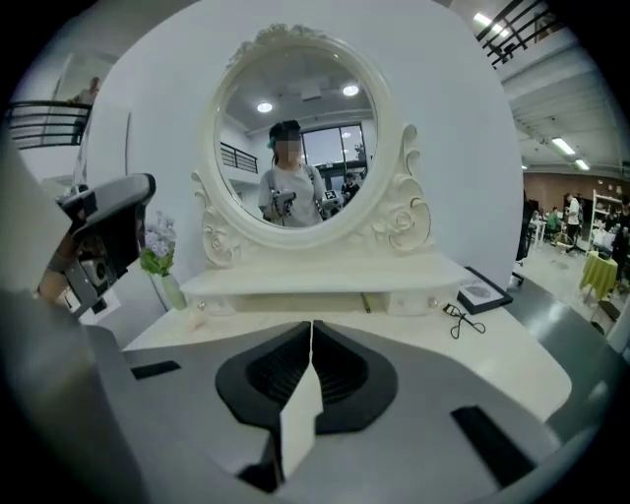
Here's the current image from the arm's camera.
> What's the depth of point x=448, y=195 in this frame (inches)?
Approximately 12.4 inches.
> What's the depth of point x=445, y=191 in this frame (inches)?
Approximately 12.3 inches.
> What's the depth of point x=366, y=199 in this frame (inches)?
Approximately 12.8 inches.
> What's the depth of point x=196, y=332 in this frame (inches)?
Approximately 11.5 inches.
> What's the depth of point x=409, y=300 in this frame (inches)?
Approximately 10.4 inches.
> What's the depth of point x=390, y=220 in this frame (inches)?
Approximately 12.9 inches.
